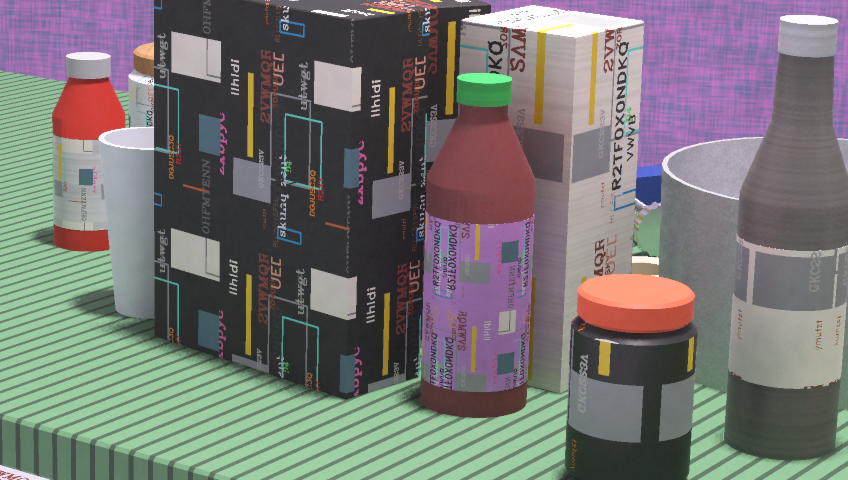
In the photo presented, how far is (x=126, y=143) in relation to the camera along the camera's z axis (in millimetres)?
1492

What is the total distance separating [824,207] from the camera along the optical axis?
122.3cm

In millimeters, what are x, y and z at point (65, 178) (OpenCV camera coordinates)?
(-244, -42, 1614)

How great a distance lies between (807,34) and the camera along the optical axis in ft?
3.982

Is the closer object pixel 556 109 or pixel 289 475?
pixel 289 475

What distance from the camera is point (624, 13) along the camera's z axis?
3954 millimetres

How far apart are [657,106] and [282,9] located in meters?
2.716

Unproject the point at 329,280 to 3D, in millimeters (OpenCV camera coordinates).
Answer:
(-53, 23, 1325)

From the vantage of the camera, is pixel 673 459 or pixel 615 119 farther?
pixel 615 119

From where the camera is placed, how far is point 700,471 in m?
1.236

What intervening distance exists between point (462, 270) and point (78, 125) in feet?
1.356

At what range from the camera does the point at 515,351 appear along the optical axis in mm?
1309

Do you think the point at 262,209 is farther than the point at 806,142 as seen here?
Yes

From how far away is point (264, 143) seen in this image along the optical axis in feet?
4.402

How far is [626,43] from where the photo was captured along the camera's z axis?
134.4 centimetres

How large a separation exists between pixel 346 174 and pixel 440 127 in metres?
0.117

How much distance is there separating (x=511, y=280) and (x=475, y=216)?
0.141 ft
